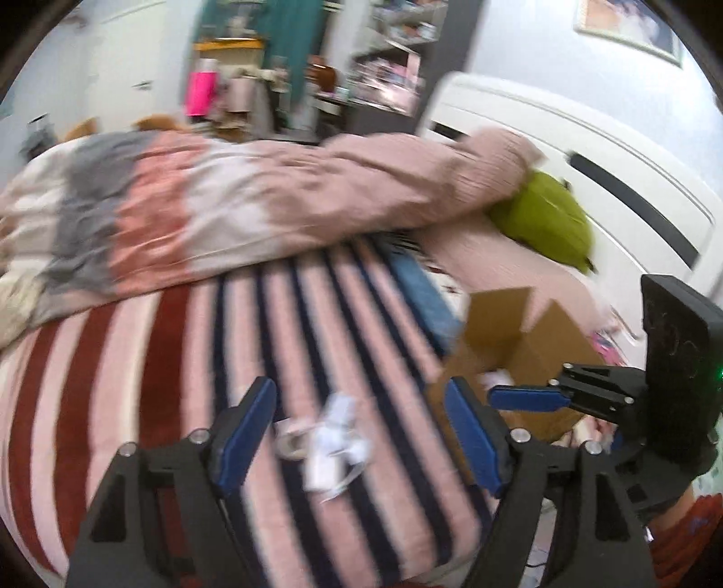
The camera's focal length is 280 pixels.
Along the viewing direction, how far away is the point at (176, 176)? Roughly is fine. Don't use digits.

three hundred ninety-two millimetres

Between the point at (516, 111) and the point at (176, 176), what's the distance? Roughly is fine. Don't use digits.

one thousand one hundred twenty-seven millimetres

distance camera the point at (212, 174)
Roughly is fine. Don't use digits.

four hundred thirty-eight millimetres

